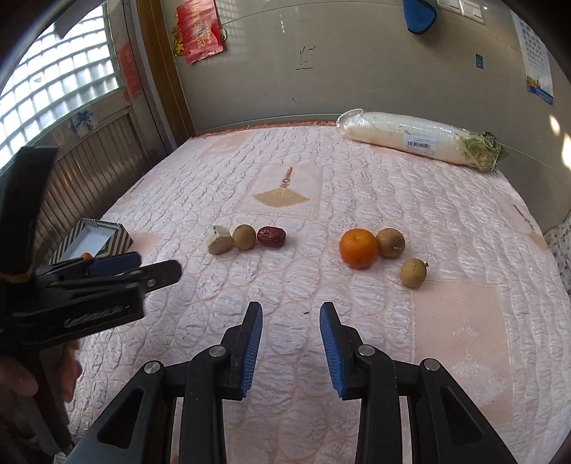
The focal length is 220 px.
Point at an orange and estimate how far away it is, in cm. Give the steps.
Pixel: (357, 243)
Edge pixels: (358, 228), (358, 268)
Size in the image = 268 - 228 = 40 px
Actual size ≈ 3.4 cm
Distance from the camera = focal length · actual size / size in the image = 220 · 3.4 / 40 = 18.7 cm
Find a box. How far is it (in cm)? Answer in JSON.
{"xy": [98, 237], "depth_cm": 30.3}
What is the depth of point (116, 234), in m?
0.238
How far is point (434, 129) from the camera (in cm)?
26.3
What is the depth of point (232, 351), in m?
0.078
